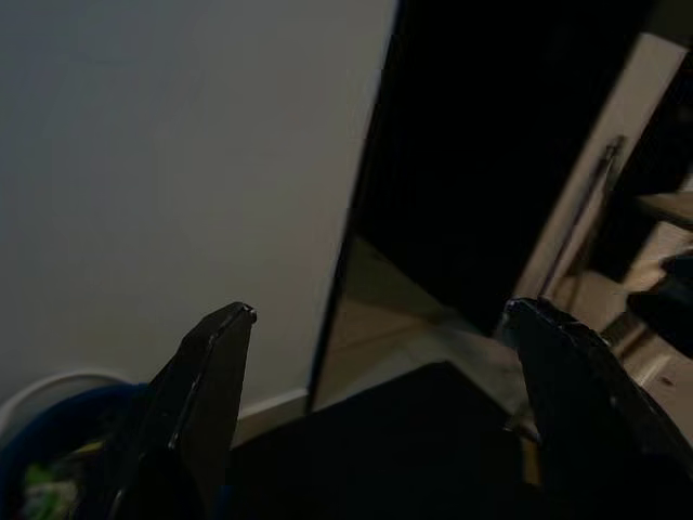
What distance is the spot at pixel (585, 361) from the camera at in centimeters? 8.2
Under 49 centimetres from the camera, the spot at pixel (343, 114)? (yes/no) no
What's the distance to the spot at pixel (283, 242) from the camera position in centimeters? 83.2
Can you tell me which is farther away, the spot at pixel (100, 395) or the spot at pixel (287, 378)? spot at pixel (287, 378)
Please identify which of the spot at pixel (311, 251) and the spot at pixel (55, 382) is nearest the camera. spot at pixel (55, 382)
